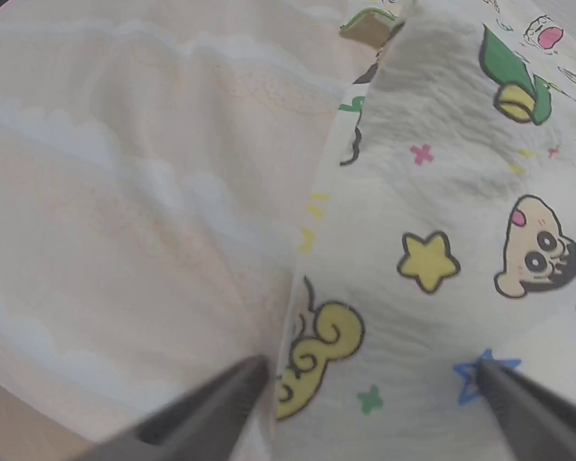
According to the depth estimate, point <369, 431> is 2.9 in from the camera.
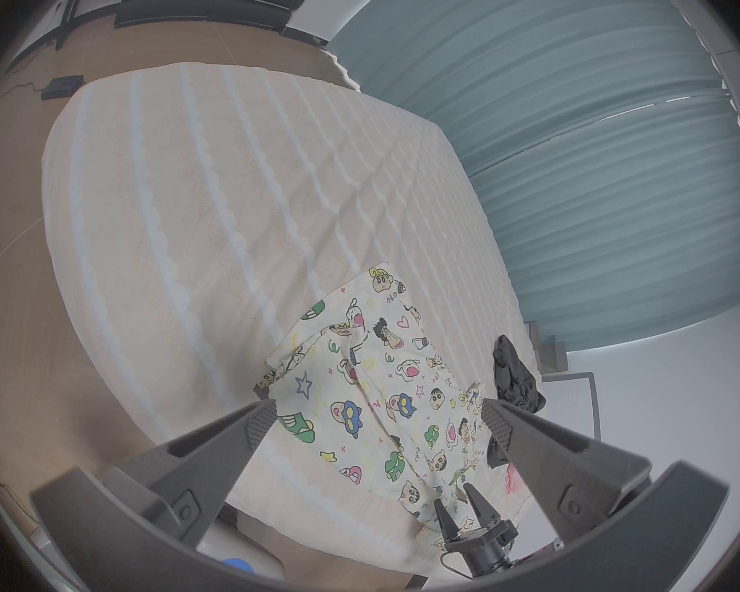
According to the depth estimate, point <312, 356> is 9.2 in from the camera.
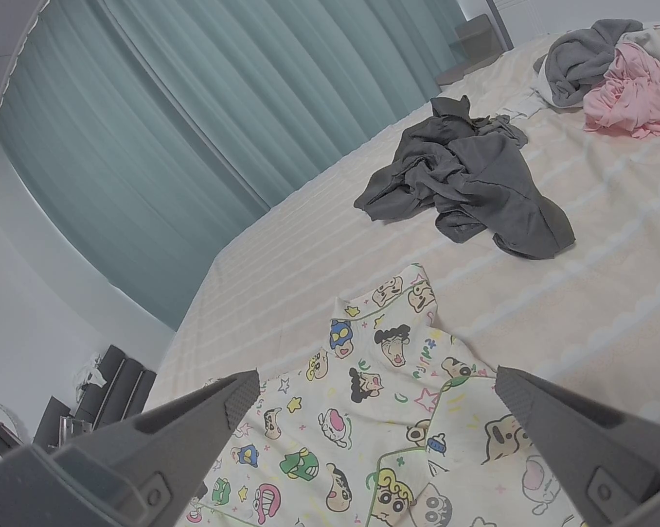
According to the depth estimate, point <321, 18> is 38.9 in from the camera.
